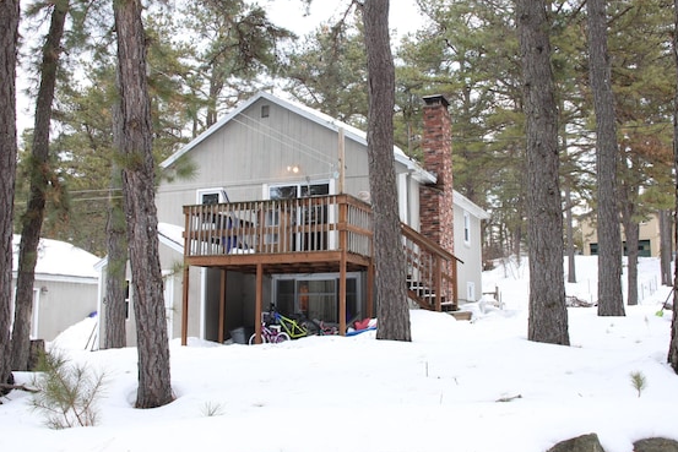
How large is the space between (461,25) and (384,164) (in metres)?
11.1

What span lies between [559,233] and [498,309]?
815 cm

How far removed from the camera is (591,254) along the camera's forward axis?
41345 millimetres

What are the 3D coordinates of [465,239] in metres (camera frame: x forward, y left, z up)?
(17.49, -3.54, -0.38)

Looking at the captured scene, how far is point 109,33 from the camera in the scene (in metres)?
6.74

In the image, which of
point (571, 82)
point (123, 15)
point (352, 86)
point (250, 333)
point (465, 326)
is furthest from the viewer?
point (352, 86)

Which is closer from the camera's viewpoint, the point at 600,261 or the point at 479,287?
the point at 600,261

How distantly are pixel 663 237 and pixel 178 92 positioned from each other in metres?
24.2

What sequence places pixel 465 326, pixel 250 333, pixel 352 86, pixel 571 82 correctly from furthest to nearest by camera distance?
pixel 352 86 > pixel 571 82 > pixel 250 333 > pixel 465 326

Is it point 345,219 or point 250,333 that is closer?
point 345,219

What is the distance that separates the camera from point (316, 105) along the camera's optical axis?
2328 cm

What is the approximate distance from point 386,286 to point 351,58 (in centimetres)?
1556

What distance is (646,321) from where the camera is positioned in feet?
30.0

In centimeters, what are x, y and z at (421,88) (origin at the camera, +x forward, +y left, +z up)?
(1833, -241, 404)

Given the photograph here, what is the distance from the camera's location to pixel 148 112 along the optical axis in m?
4.67

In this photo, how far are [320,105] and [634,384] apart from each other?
65.7ft

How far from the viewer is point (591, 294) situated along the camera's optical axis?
22275 mm

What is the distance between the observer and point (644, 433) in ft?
10.4

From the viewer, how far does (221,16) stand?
754cm

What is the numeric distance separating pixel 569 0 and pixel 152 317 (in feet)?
48.2

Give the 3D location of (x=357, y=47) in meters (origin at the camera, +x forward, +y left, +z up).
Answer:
(23.76, -0.70, 6.81)

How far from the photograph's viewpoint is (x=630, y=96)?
14.7 m
